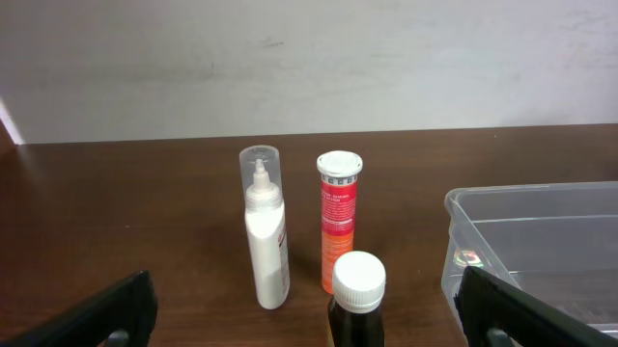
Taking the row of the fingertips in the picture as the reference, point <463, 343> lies below it.
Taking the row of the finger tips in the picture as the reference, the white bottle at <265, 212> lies above it.
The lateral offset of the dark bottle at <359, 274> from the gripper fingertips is 1.1 in to the right.
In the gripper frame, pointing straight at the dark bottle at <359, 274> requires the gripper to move down.
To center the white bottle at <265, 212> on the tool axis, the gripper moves 1.3 in to the left and 2.4 in down.
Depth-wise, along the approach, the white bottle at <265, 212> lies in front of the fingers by 5.3 in.
